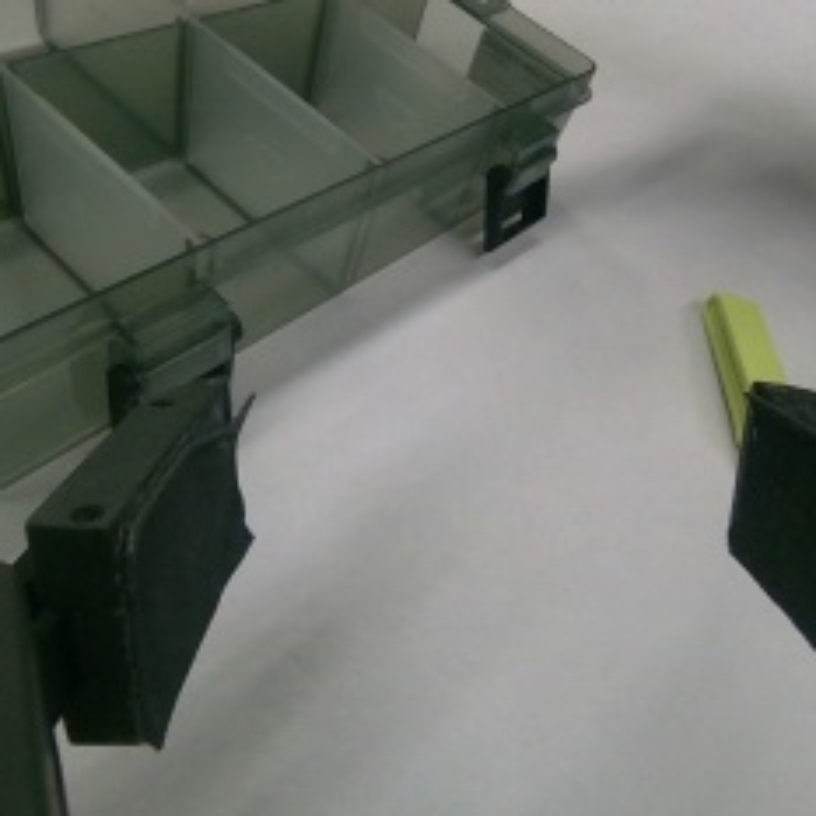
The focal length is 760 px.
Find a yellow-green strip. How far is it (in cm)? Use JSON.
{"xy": [740, 348], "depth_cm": 21.2}
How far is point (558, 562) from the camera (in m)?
0.169
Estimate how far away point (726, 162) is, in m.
0.296
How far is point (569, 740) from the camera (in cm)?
14.6
